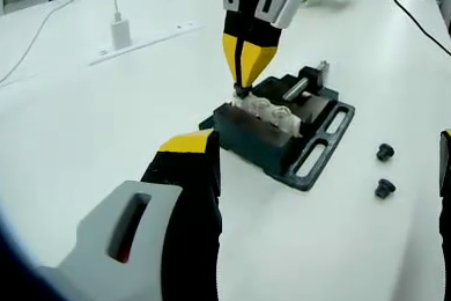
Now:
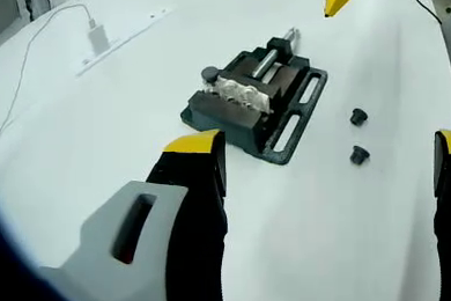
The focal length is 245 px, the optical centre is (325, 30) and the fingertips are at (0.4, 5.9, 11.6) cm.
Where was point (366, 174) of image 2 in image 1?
[391, 208]
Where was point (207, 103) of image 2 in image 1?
[234, 117]
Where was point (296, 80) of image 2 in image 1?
[325, 110]
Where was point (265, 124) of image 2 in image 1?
[291, 147]
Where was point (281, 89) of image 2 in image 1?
[312, 116]
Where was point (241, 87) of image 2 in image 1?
[272, 106]
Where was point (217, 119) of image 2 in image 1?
[244, 135]
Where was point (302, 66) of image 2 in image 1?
[331, 98]
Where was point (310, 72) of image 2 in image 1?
[338, 105]
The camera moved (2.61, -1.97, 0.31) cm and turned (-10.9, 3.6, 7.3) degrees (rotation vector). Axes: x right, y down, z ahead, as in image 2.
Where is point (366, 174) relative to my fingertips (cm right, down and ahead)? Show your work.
Same point in image 1: (391, 208)
Lens distortion: too large to triangulate
Depth ≈ 20.1 cm
Right of the camera ≈ 3.9 cm
Down from the camera ≈ 13.7 cm
Offset = (right, down, depth) - fingertips = (3.9, 13.7, 20.1) - (0.4, 5.9, 11.6) = (3.5, 7.8, 8.5) cm
Would the fingertips close on that exact spot? no
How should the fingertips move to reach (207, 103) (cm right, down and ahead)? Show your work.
Same point in image 1: (234, 117)
Lens distortion: too large to triangulate
Depth ≈ 21.1 cm
Right of the camera ≈ -11.5 cm
Down from the camera ≈ 7.1 cm
Offset = (right, down, depth) - fingertips = (-11.5, 7.1, 21.1) - (0.4, 5.9, 11.6) = (-11.9, 1.2, 9.5) cm
Would the fingertips close on that exact spot? no
